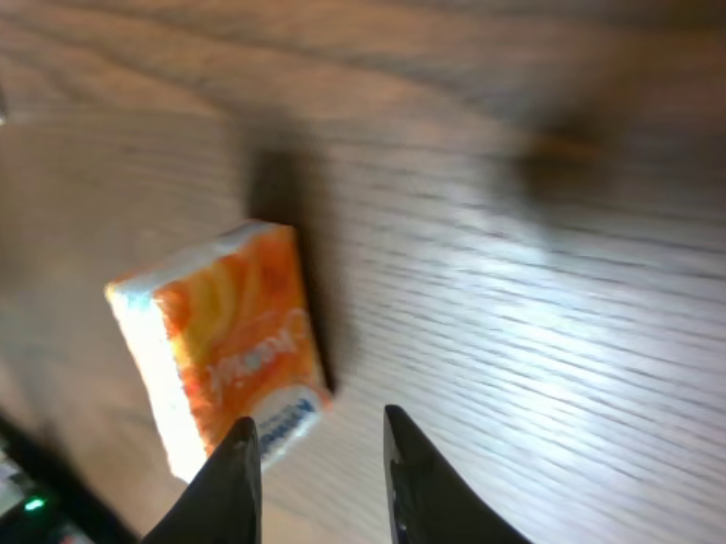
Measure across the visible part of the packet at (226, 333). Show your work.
Physical size ≈ 6.9 cm
Opposite edges: (194, 247), (273, 460)
Size in pixels = √((273 - 194)² + (460 - 247)²) = 227 px
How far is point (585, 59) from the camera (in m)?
0.09
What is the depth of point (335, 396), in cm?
17.8
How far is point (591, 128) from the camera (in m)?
0.10
